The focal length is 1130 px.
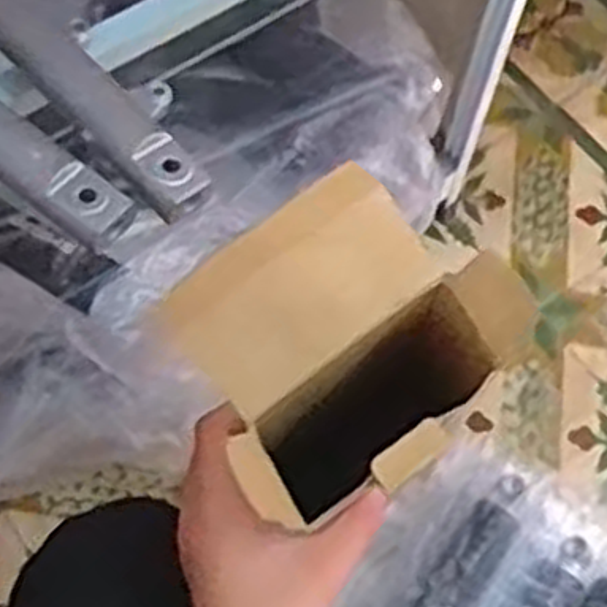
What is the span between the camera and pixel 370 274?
48.8 centimetres

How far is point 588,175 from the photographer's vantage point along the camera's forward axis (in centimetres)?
135.6

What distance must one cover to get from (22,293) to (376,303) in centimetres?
54.7

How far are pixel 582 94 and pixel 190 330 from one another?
40.60 inches

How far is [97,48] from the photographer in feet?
2.647

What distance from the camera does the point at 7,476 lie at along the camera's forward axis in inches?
41.77

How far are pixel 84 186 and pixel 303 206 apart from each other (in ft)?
0.919

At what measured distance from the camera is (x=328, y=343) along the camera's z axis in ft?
1.617

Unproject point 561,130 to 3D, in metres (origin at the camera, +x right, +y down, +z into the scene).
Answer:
(0.313, -0.210, 1.379)

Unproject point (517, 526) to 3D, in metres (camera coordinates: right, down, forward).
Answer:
(0.197, 0.206, 1.059)

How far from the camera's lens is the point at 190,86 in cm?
97.3

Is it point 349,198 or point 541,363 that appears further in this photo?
point 541,363

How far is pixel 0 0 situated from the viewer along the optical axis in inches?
40.13

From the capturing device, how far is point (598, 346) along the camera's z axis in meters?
1.251

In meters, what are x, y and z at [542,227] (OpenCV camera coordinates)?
(0.275, -0.088, 1.311)

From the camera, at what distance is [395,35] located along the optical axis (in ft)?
3.619

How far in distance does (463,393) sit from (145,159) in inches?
12.82

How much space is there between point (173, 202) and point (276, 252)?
262mm

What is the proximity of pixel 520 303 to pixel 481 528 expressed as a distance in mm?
602
